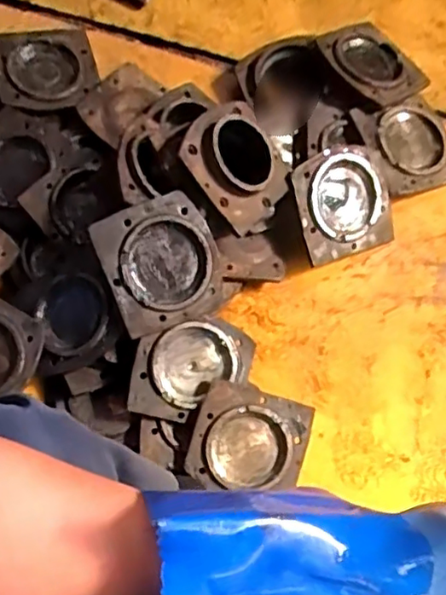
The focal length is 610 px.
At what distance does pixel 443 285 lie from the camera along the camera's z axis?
1004mm

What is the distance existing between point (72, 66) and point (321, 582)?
1.498 meters

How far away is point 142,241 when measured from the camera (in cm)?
88.0

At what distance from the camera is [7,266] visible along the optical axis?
3.303 ft

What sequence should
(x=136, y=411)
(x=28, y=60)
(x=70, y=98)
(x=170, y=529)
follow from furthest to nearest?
(x=28, y=60) > (x=70, y=98) > (x=136, y=411) > (x=170, y=529)

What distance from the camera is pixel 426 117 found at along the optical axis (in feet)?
3.750

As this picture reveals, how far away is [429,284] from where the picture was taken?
3.298 ft

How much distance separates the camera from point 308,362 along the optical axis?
0.940 meters

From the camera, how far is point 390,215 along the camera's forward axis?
1.053 m

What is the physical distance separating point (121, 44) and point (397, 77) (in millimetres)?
725

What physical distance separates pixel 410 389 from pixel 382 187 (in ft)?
1.111

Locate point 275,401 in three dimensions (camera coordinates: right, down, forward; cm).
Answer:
(7.4, 15.0, 85.2)

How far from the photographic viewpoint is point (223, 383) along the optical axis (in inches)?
33.50

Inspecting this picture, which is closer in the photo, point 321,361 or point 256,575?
point 256,575

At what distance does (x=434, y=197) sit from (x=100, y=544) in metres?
0.956

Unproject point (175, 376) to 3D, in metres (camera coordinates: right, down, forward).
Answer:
(-0.068, 0.115, 0.856)

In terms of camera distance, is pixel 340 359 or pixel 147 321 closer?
pixel 147 321

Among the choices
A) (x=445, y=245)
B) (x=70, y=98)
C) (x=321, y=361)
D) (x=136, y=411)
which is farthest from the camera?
(x=70, y=98)

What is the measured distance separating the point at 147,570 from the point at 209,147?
75.2 cm

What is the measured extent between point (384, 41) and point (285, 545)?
1174 millimetres

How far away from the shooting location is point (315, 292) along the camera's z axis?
1010 mm

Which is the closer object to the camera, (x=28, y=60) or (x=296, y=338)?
(x=296, y=338)

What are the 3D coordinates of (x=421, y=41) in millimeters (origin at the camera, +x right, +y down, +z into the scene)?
(370, -466, 1275)
